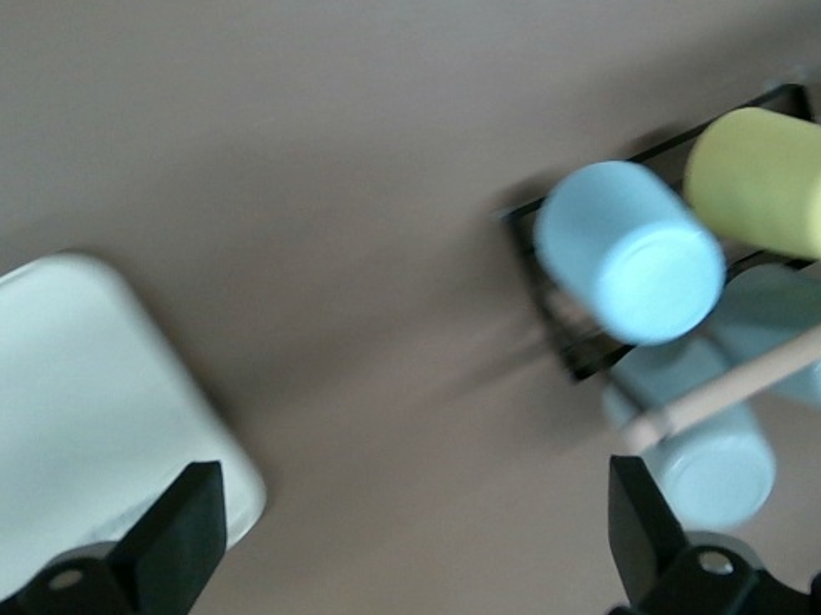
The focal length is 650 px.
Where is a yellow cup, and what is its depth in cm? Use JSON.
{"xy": [778, 183], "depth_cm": 30.5}
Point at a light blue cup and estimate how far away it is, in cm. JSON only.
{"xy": [617, 238], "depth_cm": 29.4}
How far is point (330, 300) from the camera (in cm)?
42.2
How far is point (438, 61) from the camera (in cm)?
40.4
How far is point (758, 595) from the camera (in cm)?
9.9
